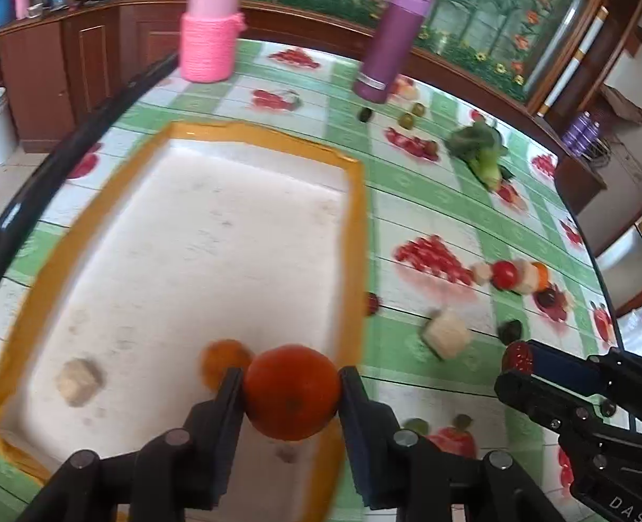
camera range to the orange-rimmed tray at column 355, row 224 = 24.9 centimetres
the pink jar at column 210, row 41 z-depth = 33.1 centimetres
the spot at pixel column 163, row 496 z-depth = 4.9 centimetres
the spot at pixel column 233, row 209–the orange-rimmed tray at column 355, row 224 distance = 9.9 centimetres
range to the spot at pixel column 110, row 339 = 16.8 centimetres
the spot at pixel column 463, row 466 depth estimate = 6.8 centimetres
